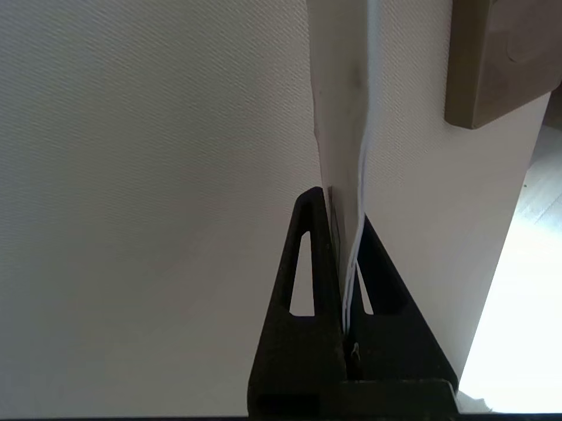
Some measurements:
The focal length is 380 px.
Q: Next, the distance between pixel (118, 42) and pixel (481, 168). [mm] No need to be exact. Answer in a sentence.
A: The estimated distance from pixel (481, 168) to pixel (118, 42) is 276 mm.
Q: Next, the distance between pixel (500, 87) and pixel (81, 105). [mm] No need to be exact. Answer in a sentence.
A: The estimated distance from pixel (81, 105) to pixel (500, 87) is 221 mm.
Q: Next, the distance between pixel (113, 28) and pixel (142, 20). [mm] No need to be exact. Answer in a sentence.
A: The estimated distance from pixel (142, 20) to pixel (113, 28) is 10 mm.
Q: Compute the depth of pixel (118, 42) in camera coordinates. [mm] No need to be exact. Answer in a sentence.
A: The z-distance from the camera to pixel (118, 42) is 137 mm.
